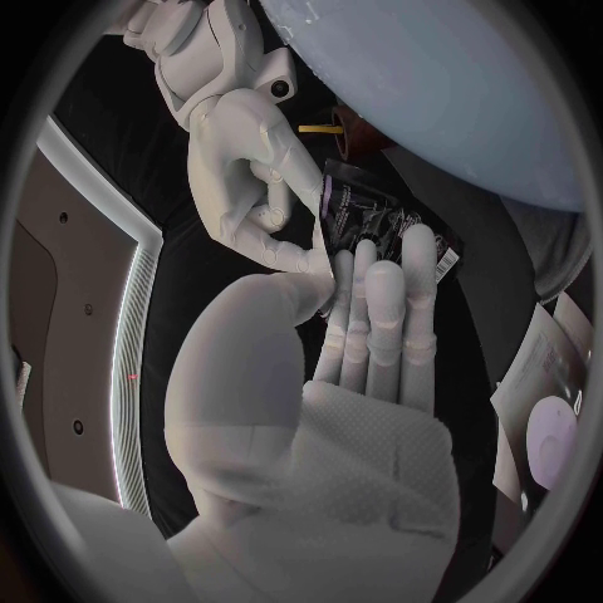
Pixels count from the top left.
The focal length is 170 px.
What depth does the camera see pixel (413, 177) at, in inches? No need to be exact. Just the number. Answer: 10
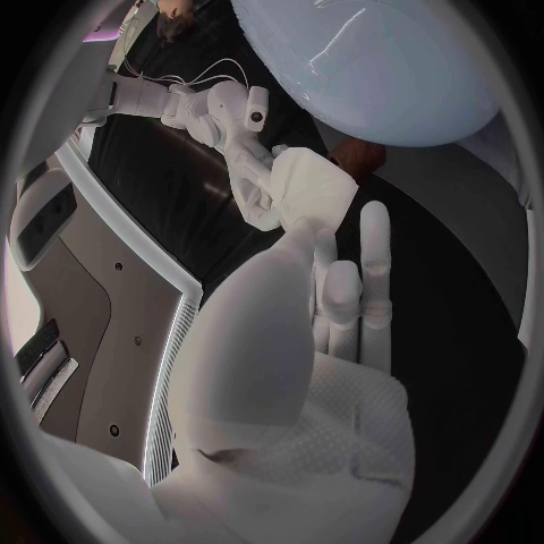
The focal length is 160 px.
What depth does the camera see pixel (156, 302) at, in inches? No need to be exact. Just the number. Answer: 45
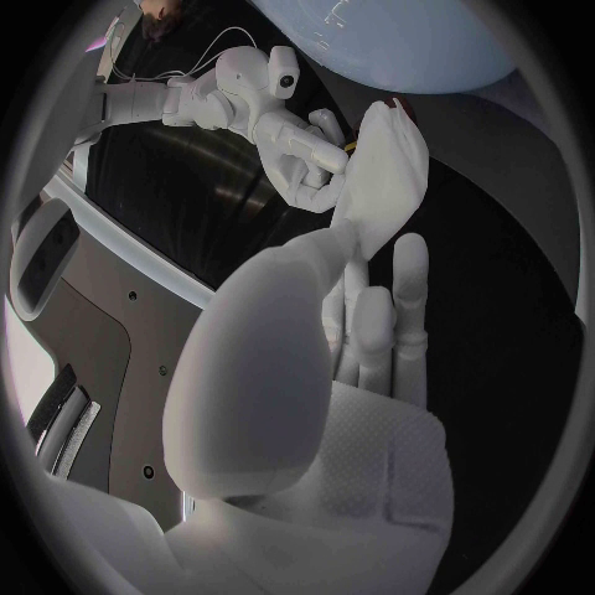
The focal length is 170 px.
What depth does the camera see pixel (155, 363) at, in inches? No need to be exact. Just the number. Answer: 37
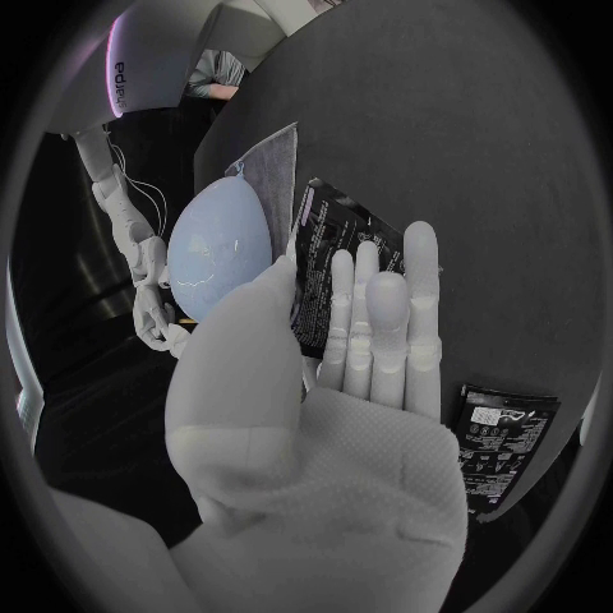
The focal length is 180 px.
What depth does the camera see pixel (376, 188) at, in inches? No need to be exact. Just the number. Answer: 7
